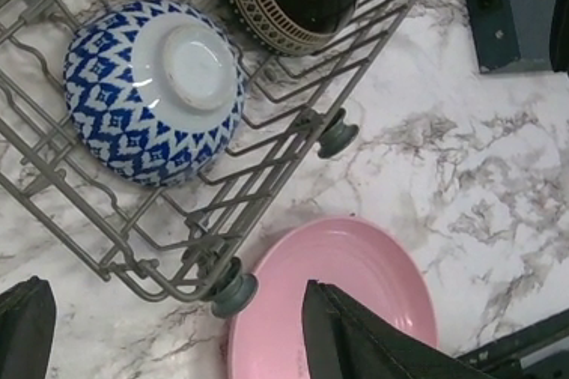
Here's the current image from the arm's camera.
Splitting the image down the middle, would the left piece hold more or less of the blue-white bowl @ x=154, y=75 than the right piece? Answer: More.
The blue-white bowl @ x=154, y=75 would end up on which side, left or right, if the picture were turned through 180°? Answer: Right.
